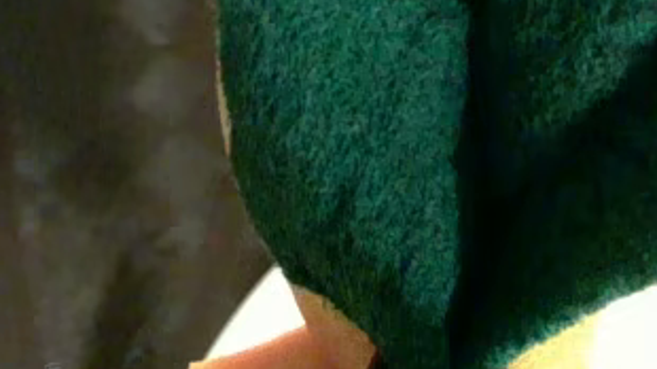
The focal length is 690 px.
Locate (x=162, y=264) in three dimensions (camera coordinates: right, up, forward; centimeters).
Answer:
(-3.6, -1.7, 16.3)

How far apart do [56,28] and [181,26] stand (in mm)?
24

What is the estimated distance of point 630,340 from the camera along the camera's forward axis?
0.192 meters

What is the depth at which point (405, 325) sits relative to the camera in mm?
85

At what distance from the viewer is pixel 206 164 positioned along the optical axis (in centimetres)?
16.0

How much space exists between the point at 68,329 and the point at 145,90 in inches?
2.15

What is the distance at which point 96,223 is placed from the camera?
15.8 cm

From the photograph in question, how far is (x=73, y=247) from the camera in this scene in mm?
158

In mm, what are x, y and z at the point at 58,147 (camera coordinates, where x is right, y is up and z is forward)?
(-55, 8, 152)

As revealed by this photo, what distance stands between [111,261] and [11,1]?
0.188ft

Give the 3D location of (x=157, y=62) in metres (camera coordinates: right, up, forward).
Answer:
(-0.035, 0.026, 0.153)

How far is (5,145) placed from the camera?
0.150 m

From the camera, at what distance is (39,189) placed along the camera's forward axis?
6.05 inches

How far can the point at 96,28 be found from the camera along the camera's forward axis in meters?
0.149

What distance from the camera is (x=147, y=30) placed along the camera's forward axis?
0.151 meters
